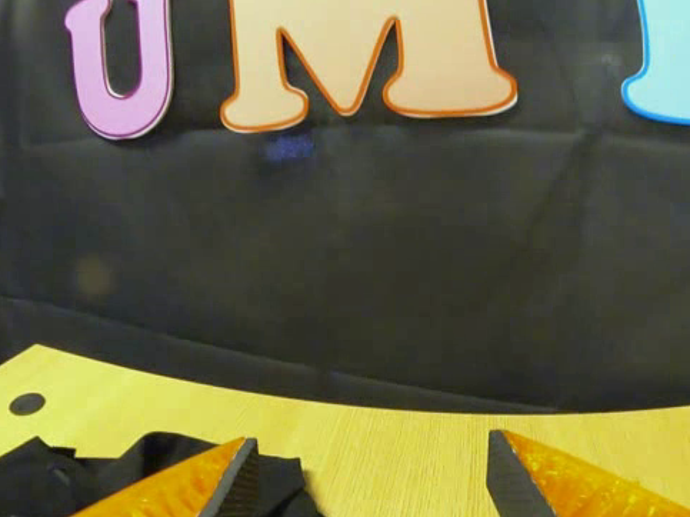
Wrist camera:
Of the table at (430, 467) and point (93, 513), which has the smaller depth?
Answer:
Point (93, 513) is closer.
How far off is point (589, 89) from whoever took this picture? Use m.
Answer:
Somewhere near 0.443 meters.
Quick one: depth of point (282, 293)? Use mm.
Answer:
I'd say 640 millimeters.
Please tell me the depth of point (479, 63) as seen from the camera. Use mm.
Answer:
Point (479, 63) sits about 476 millimeters away.
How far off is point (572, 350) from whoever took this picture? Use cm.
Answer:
I'd say 52.8 centimeters.
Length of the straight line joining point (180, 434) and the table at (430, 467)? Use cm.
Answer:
They're about 23.8 centimeters apart.
